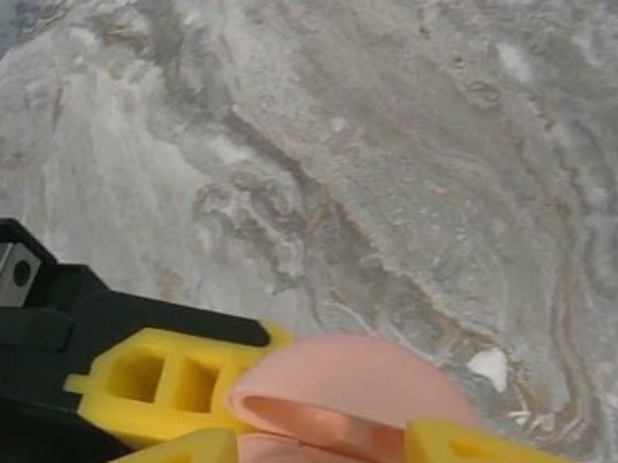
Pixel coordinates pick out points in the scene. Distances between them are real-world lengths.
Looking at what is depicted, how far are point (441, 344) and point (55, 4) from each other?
48.2 centimetres

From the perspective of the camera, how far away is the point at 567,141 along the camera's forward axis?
34.3 cm

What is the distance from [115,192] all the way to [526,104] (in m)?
0.30

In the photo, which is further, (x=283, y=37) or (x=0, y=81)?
(x=0, y=81)

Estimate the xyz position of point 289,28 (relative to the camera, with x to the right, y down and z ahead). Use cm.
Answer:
(-1.4, -14.8, 45.5)

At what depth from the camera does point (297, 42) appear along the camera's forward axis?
1.468ft

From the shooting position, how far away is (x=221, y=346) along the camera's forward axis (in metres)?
0.12

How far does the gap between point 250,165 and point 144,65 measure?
151mm

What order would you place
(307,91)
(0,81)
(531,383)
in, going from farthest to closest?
(0,81) → (307,91) → (531,383)

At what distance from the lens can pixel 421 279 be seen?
352mm

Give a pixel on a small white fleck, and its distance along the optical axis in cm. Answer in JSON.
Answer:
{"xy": [488, 367], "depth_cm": 32.3}

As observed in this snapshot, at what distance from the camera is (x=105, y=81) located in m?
0.52

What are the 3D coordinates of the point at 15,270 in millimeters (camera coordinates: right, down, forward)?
(-67, 9, 143)

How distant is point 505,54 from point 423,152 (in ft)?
0.26

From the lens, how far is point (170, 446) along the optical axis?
84mm

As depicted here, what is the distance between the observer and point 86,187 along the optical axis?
1.597ft

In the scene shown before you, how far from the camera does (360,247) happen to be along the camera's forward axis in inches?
14.76

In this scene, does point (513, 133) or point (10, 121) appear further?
point (10, 121)
